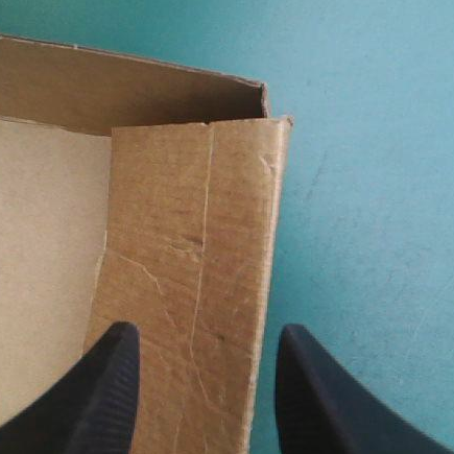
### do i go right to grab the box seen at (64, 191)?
No.

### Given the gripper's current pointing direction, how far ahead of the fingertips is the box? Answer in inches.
Along the tool axis, the box sits beyond the tool tip by 6.4 inches.

